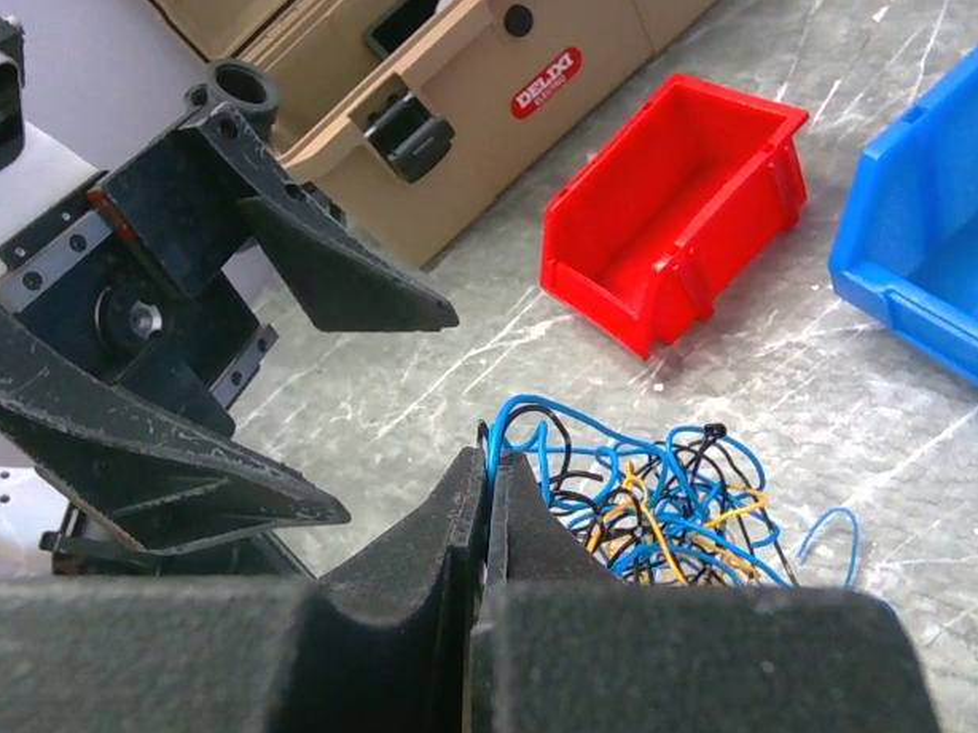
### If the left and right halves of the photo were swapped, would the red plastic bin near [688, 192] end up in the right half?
No

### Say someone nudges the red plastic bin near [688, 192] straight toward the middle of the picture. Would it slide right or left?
Left

